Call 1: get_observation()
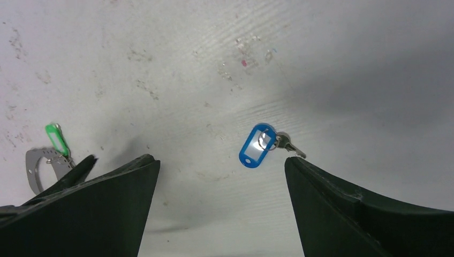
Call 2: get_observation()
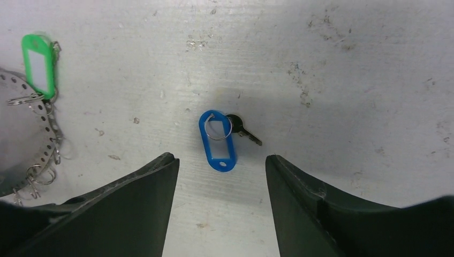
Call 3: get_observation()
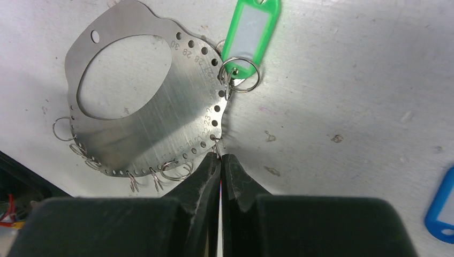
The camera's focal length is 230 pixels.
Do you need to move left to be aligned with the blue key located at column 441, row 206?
nope
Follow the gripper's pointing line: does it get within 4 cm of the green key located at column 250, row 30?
nope
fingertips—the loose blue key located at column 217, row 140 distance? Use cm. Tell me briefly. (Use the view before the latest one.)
Distance is 2.2 cm.
